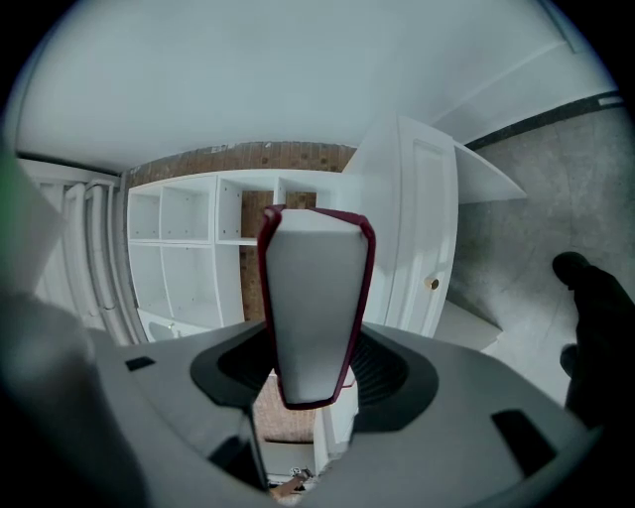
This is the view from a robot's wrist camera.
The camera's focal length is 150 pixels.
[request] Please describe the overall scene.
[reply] A gripper holds a book-like object with a pale face and dark red edges in front of a white shelving unit with open compartments. A white door with a round knob is beside the shelves, and white pipe-like or folded forms are visible on the left. Part of a person in dark clothing can be seen on a grey floor at the right.
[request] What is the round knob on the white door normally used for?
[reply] Pulling the door open or closed.
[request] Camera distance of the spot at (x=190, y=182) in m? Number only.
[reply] 0.515
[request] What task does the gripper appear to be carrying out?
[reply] The gripper appears to be holding a book-like object in front of a white shelving unit.
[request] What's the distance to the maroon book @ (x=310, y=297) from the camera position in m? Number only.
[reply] 0.059
